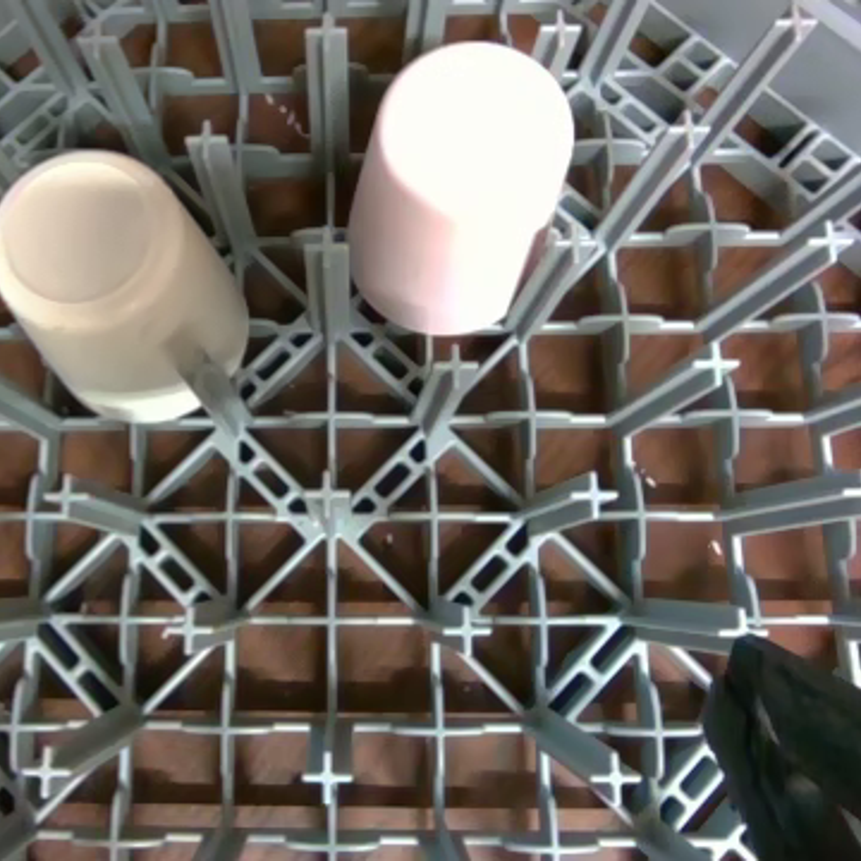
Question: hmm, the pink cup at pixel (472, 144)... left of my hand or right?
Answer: right

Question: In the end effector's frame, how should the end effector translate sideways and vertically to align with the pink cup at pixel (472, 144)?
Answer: right 4.3 cm, up 5.3 cm

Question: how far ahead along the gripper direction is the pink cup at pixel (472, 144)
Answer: 16.2 cm

